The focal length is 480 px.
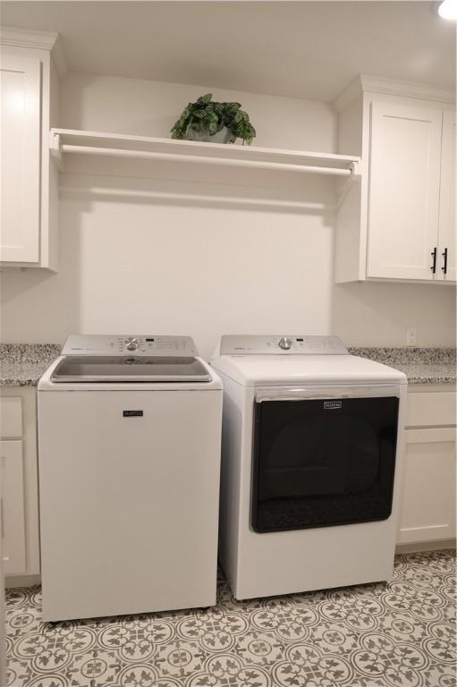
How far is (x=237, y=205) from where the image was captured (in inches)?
97.1

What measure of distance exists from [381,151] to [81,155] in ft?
4.75

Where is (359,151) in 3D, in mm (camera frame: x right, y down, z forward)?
(643, -939, 2324)

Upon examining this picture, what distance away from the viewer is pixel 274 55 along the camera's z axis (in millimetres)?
2092

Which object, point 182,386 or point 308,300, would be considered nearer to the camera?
point 182,386

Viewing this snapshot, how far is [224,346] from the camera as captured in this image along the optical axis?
2270mm

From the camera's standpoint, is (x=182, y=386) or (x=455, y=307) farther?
(x=455, y=307)

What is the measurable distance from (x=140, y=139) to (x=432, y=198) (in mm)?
1443

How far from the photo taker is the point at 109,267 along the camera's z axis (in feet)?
7.73

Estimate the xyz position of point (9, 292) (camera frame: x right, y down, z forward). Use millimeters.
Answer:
(-1046, -241, 2268)

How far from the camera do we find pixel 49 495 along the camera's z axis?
1.69 metres

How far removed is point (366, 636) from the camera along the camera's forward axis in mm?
1726

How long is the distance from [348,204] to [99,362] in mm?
1480

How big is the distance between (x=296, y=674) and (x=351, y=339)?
163 cm

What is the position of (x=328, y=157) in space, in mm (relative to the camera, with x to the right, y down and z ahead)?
(477, -883, 2260)

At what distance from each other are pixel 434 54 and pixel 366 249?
2.82ft

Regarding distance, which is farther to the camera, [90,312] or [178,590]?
[90,312]

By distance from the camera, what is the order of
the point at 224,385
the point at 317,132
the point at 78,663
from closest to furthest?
the point at 78,663 → the point at 224,385 → the point at 317,132

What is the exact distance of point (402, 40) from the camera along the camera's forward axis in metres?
1.95

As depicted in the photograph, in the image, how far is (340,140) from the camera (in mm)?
2557

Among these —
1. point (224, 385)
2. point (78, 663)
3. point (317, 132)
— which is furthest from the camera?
point (317, 132)

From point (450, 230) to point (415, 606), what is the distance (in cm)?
173

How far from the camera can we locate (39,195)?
2.03 m
